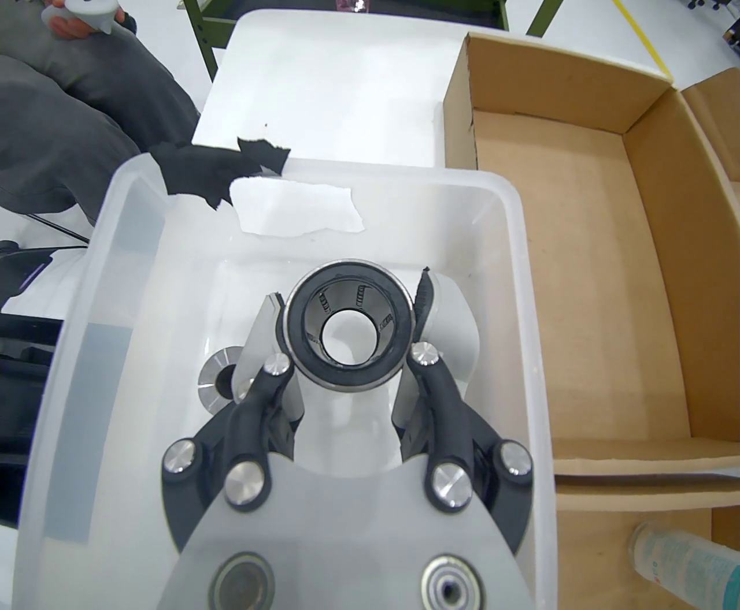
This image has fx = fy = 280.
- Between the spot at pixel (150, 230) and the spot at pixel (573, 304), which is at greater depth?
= spot at pixel (573, 304)
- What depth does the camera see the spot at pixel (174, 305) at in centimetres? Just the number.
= 19.5
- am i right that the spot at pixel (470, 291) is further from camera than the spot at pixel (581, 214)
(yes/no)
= No
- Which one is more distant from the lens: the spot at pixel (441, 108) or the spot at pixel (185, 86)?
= spot at pixel (185, 86)
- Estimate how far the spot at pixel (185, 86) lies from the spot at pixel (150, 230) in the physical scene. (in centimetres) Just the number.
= 139.8
